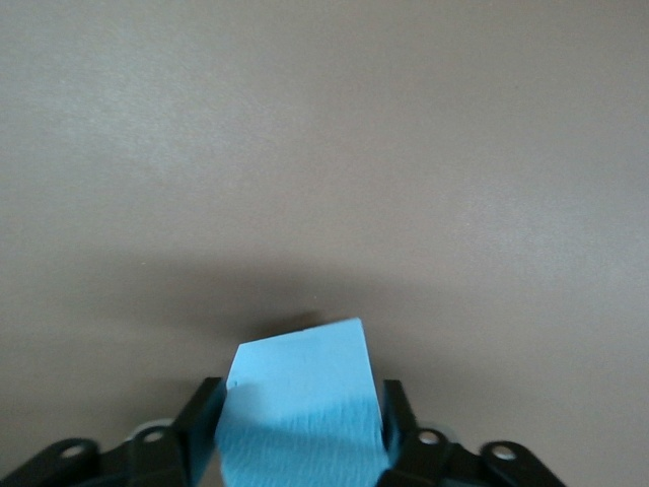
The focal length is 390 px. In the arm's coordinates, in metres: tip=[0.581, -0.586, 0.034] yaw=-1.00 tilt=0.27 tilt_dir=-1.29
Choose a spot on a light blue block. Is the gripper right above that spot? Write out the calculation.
Light blue block: at (300, 402)
Where the gripper would land: (303, 396)
Offset right in the picture ≈ -0.004 m
Offset up in the picture ≈ 0.011 m
Picture right, in the arm's axes = (cos(yaw), sin(yaw)) = (cos(-1.00), sin(-1.00)) = (0.540, -0.841)
Picture up, in the arm's axes = (-sin(yaw), cos(yaw)) = (0.841, 0.540)
Move = offset right × picture right + offset up × picture up = -0.004 × (0.540, -0.841) + 0.011 × (0.841, 0.540) = (0.007, 0.009) m
New position = tip + move = (0.581, -0.586) + (0.007, 0.009) = (0.588, -0.577) m
Distance to move = √(0.007² + 0.009²) = 0.011 m
Lined up (within 0.02 m)? 0.011 < 0.02, so yes
